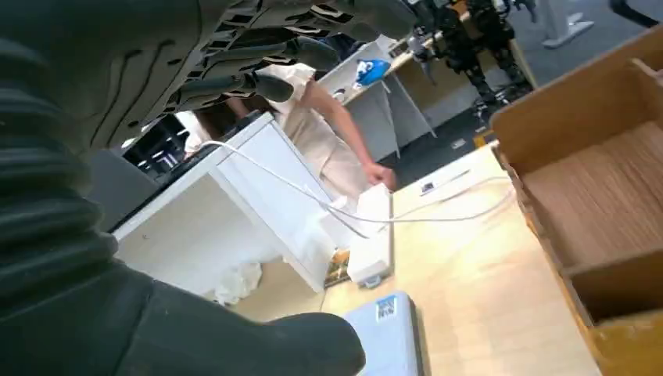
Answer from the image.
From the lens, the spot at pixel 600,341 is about 15.9 centimeters away.
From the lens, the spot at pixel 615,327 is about 15.5 centimeters away.
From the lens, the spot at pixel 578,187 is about 24.8 centimeters away.
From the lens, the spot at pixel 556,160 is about 27.2 centimeters away.
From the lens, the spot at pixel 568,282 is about 17.4 centimeters away.
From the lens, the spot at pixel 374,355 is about 28.8 centimeters away.
